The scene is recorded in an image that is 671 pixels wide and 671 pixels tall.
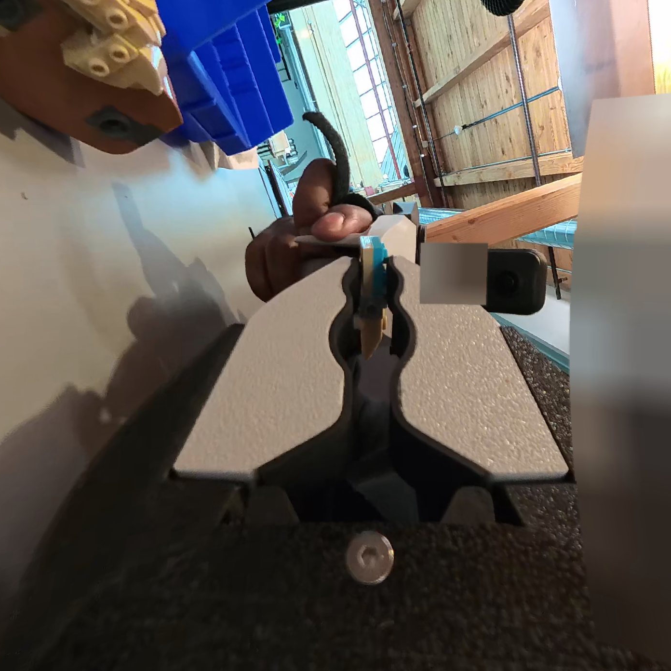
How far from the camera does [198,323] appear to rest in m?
0.243

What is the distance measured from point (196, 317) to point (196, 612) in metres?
0.208

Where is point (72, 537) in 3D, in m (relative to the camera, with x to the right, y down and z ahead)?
(-0.036, 0.027, 0.062)

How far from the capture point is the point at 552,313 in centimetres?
328.5

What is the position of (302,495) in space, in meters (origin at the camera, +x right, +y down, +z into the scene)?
(-0.005, 0.029, 0.077)

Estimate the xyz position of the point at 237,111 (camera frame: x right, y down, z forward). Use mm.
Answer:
(-95, -226, 377)

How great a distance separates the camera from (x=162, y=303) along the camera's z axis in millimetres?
201

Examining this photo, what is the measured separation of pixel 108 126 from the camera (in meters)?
0.151

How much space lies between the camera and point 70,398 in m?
0.122

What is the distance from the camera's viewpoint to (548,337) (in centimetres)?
295.6

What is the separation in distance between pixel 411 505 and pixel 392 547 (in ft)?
0.826

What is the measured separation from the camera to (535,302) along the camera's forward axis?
0.242 m

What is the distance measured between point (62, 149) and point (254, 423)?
0.495 ft

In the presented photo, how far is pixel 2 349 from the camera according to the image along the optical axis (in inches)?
4.11

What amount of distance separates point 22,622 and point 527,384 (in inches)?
3.25

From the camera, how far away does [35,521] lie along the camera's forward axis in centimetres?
10.1
